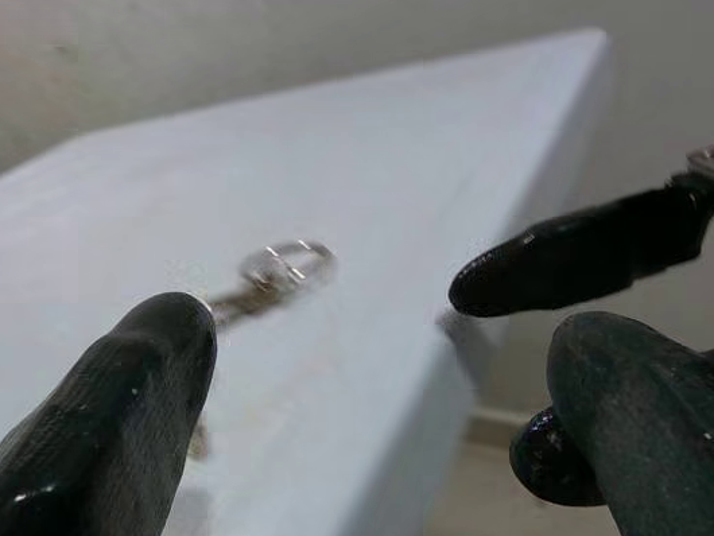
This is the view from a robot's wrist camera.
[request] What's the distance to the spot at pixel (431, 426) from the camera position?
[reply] About 17.1 centimeters.
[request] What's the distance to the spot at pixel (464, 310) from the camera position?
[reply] About 17.4 centimeters.
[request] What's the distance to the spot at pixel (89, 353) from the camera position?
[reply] About 7.2 centimeters.
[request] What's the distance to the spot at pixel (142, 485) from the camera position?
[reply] About 6.7 centimeters.
